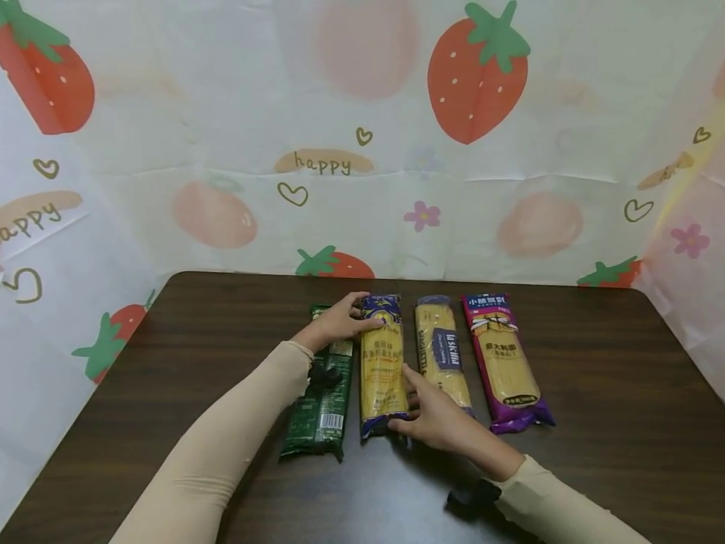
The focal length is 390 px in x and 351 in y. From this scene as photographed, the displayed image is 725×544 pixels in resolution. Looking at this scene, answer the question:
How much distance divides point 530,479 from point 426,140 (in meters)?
0.527

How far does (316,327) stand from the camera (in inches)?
23.67

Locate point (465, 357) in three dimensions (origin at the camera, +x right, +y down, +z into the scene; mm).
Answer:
(185, 170, 687)

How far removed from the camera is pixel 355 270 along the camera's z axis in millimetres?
816

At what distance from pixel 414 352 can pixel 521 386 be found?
0.194 m

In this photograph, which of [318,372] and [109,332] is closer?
[318,372]

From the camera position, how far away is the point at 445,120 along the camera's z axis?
577 millimetres

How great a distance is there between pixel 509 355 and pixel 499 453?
0.233 meters

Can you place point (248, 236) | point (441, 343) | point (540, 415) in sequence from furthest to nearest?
point (248, 236) → point (441, 343) → point (540, 415)

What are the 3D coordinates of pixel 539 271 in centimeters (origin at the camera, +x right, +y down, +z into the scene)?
(37.5, -0.2, 79.9)

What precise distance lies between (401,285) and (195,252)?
440 mm

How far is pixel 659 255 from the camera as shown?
744mm

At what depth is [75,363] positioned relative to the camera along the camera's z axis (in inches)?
24.54

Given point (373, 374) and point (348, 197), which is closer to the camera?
point (373, 374)

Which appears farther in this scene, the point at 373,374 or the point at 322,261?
the point at 322,261

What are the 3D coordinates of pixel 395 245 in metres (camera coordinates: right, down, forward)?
(0.066, -0.060, 0.774)

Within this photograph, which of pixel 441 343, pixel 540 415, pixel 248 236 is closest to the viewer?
pixel 540 415

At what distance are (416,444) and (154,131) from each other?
661 millimetres

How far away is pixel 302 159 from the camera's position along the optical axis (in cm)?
63.5

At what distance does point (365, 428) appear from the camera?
1.815ft

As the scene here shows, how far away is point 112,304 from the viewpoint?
668 mm

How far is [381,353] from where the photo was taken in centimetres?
63.5

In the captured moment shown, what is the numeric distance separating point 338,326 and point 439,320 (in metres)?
0.195
